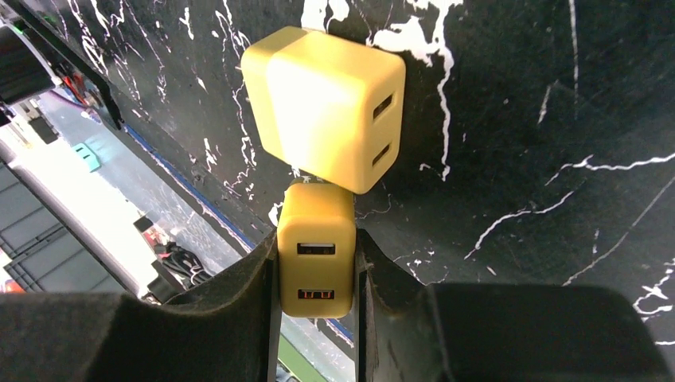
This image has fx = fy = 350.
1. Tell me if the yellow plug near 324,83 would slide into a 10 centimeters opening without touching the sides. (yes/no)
Yes
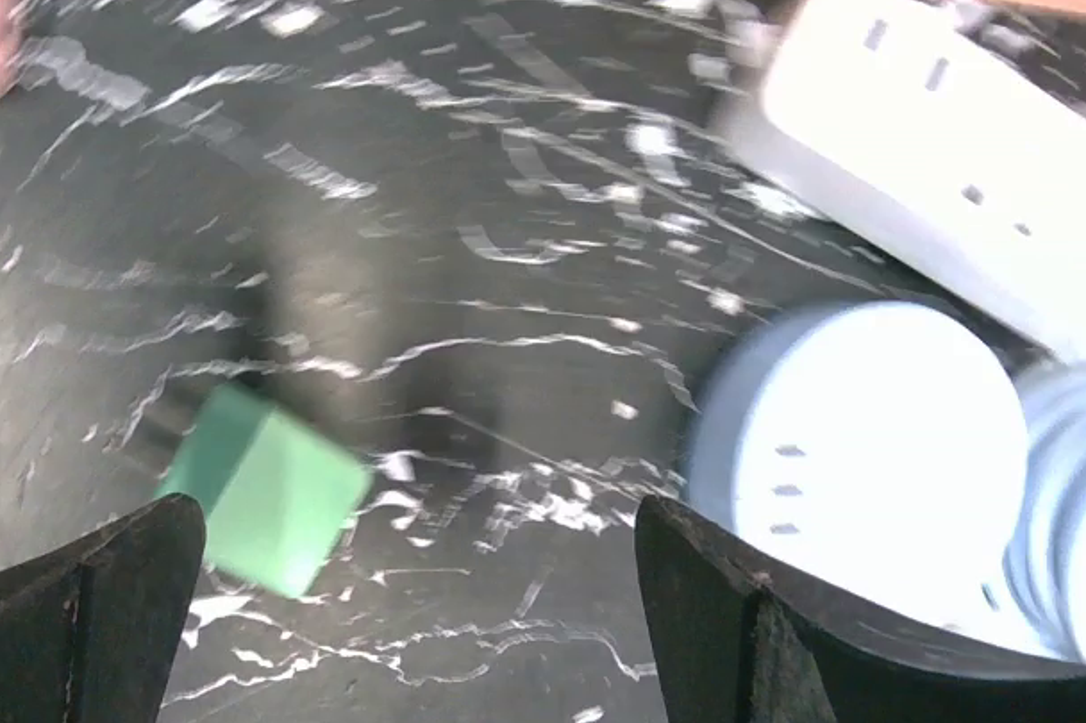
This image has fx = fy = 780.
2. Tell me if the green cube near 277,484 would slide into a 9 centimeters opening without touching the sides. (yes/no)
Yes
